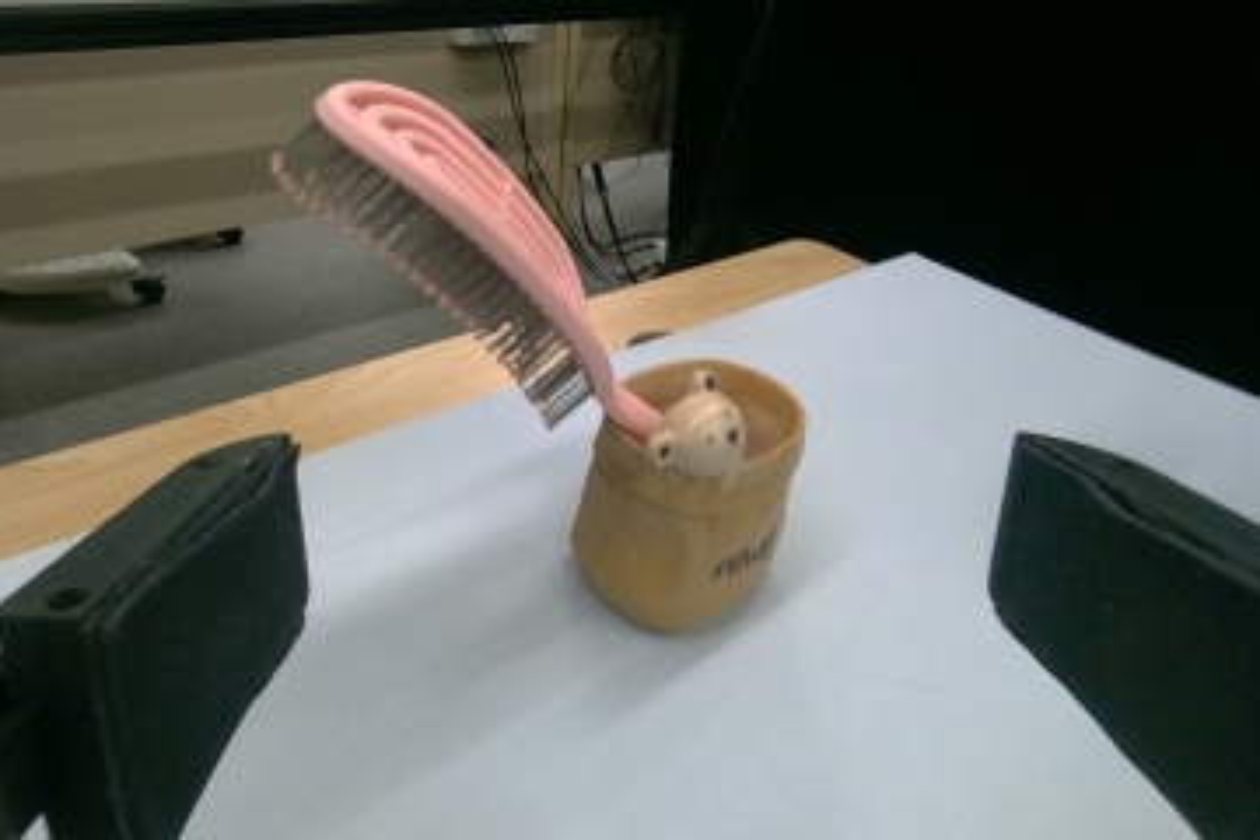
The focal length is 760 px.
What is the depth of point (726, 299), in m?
0.57
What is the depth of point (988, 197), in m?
1.25
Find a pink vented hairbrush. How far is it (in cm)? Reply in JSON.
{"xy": [383, 166], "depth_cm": 17.8}
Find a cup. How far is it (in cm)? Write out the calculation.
Position in the image: (677, 533)
Endpoints: (588, 468), (781, 519)
Size in the image = √((781 - 588)² + (519 - 468)²) = 200 px
Actual size ≈ 7.3 cm
Distance = focal length · actual size / size in the image = 760 · 7.3 / 200 = 27.7 cm
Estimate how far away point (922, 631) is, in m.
0.30
